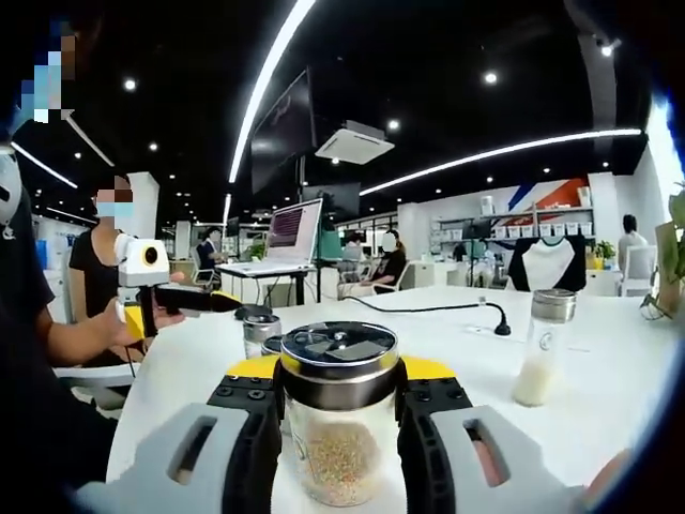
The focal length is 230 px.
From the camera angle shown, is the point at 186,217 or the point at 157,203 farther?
the point at 186,217

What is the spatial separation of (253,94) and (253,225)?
3.740m

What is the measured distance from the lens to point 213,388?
0.676ft

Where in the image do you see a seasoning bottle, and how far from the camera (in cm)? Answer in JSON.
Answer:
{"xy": [338, 412], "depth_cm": 7.5}

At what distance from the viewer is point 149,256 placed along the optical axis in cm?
21.7

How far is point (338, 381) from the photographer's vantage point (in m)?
0.074

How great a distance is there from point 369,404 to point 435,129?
376.6cm

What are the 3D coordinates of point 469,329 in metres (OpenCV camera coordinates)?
(0.272, 0.153, 0.406)

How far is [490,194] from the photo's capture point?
429.0cm

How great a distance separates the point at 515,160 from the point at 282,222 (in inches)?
187.33

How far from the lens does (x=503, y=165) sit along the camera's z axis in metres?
3.537

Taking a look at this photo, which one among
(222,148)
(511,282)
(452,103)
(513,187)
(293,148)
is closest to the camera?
(293,148)

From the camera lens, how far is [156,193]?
3827 mm

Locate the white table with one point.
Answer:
(599, 375)

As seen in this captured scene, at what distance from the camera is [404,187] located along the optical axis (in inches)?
197.86

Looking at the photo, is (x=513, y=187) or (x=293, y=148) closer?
(x=293, y=148)

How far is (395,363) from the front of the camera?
86 mm

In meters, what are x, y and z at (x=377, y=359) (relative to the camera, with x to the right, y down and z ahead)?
(0.014, 0.039, 0.078)

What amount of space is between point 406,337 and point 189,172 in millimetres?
5412
